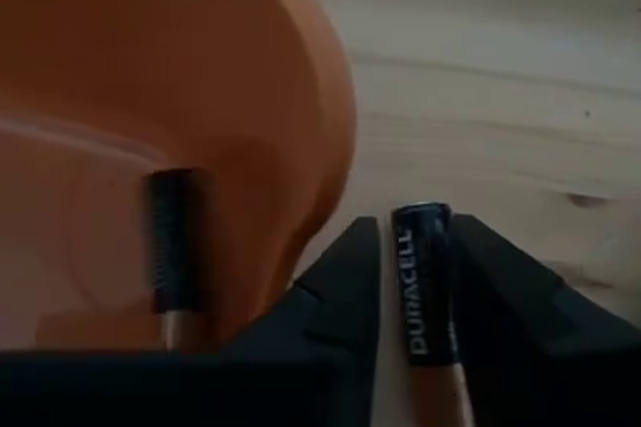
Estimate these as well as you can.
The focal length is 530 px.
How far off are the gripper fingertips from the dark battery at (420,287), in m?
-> 0.014 m.
